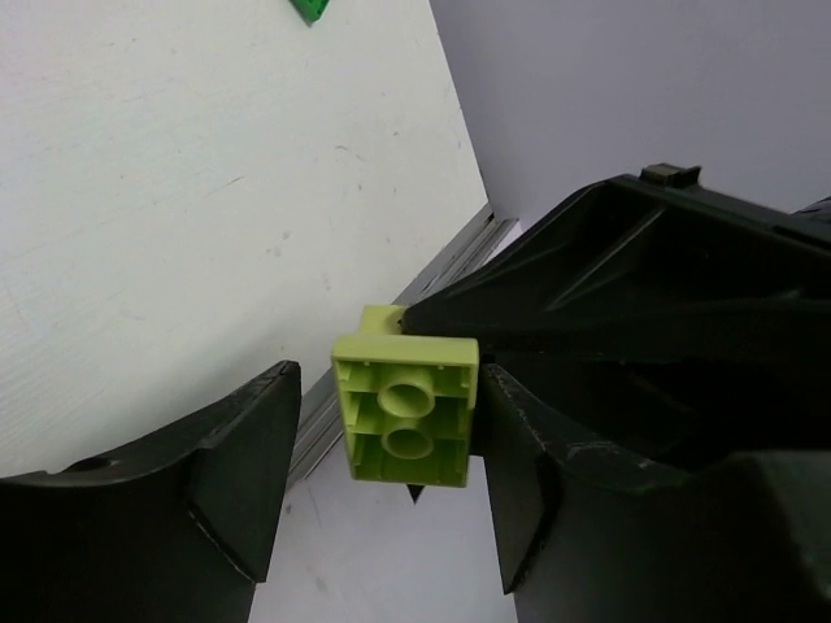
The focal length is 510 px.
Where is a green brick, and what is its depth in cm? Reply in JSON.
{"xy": [405, 386], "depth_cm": 12.2}
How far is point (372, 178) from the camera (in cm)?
45.3
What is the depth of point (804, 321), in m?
0.107
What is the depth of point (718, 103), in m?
0.528
